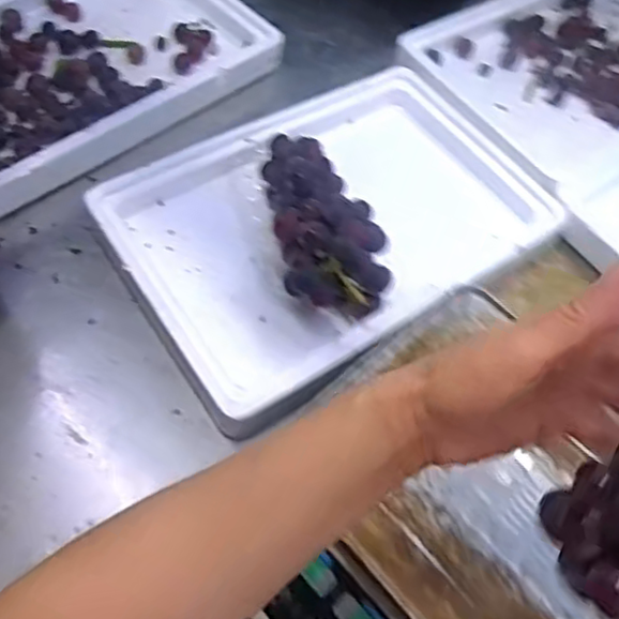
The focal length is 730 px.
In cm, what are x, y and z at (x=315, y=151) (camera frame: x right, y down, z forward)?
(0.7, -17.7, 78.8)

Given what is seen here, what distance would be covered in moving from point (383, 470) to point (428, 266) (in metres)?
0.477

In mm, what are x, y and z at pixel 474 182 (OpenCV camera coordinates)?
(197, -154, 850)

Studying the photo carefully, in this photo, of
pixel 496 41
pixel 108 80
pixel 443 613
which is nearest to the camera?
pixel 443 613

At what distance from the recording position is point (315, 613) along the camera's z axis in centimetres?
56.5

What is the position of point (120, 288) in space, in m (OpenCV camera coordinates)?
(-0.195, -0.025, 0.759)

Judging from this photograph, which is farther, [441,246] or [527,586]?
[441,246]

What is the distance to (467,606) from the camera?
0.518 metres

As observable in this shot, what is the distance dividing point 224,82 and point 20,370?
436mm

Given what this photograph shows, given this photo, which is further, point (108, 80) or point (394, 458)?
point (108, 80)

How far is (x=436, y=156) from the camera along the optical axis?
34.26 inches

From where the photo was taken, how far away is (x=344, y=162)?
0.827m

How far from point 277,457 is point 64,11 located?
873 mm

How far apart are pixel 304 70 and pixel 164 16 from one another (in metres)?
0.225

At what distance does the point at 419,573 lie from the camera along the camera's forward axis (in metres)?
0.529

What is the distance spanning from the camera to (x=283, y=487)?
12.57 inches

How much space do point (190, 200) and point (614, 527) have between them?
0.619 m

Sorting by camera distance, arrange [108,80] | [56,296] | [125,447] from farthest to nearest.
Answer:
[108,80] → [56,296] → [125,447]

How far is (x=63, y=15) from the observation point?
974 mm

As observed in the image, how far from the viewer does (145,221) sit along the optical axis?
0.788 m

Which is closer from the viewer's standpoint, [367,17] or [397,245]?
[397,245]

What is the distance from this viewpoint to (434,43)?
98.9 cm

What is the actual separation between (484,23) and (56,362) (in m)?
0.757
